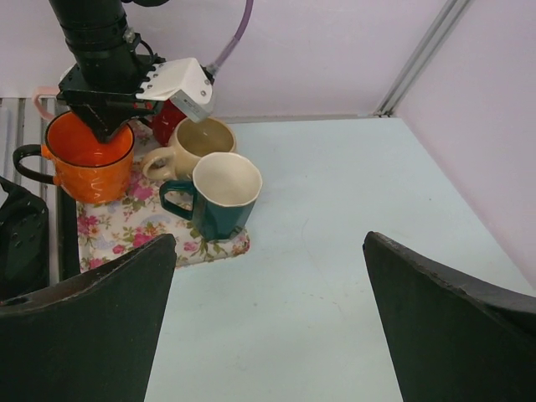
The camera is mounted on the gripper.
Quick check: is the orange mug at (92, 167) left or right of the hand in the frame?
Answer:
left
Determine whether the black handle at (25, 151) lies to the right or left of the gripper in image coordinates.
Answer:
left
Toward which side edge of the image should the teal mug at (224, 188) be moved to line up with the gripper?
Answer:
right
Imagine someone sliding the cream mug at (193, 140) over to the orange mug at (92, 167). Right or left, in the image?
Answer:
left
